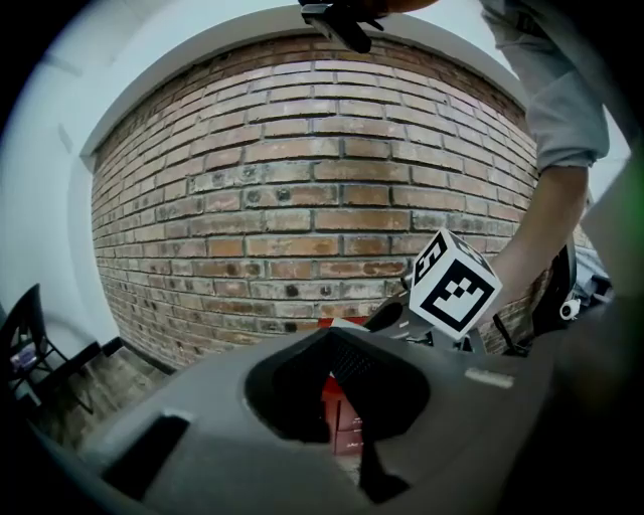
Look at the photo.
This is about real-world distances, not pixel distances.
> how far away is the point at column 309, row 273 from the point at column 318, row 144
0.315 m.
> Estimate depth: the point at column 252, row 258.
0.369 m.
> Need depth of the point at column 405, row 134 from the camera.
0.301 m.
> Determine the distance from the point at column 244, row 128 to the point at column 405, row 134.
0.419 m.
